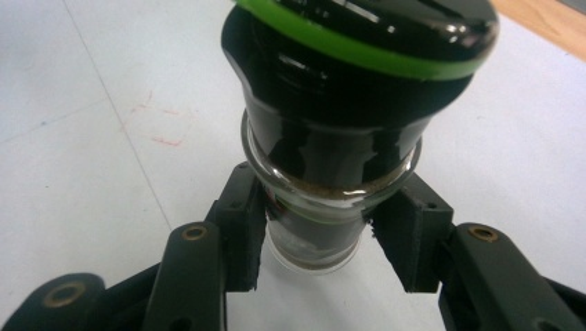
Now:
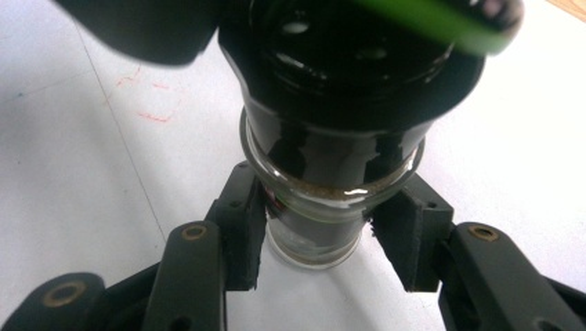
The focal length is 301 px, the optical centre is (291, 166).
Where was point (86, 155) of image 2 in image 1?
[107, 178]
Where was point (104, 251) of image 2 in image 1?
[128, 265]
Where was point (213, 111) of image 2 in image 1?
[220, 134]
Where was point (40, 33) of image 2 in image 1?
[58, 65]
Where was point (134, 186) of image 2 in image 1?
[152, 206]
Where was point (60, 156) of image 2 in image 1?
[83, 179]
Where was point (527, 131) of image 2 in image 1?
[501, 147]
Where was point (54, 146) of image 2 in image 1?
[77, 171]
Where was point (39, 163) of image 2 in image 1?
[64, 186]
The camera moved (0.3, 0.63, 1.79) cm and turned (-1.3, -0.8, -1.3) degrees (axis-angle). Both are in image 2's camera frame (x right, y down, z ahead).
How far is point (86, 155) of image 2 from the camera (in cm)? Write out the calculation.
Same point in image 1: (107, 178)
Lens distortion: small
Without the rotation = (107, 178) rotated by (1.3, 0.8, 1.3) degrees = (113, 167)
Shift in x = 113 − 86 = 27 px
Pixels from centre = 113 − 291 = -178 px
Depth = (focal length × move right − pixels from centre × move ahead) ÷ shift = (301 × 0.3 − (-178) × 1.79) ÷ 27 = (90.3 − (-318.62)) ÷ 27 = 408.92 ÷ 27 = 15.1 cm
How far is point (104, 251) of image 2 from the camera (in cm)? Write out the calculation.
Same point in image 1: (128, 265)
Lens distortion: small
Without the rotation = (128, 265) rotated by (1.3, 0.8, 1.3) degrees = (132, 253)
Shift in x = 132 − 104 = 28 px
Pixels from centre = 132 − 291 = -159 px
Depth = (focal length × move right − pixels from centre × move ahead) ÷ shift = (301 × 0.3 − (-159) × 1.79) ÷ 28 = (90.3 − (-284.61)) ÷ 28 = 374.91 ÷ 28 = 13.4 cm
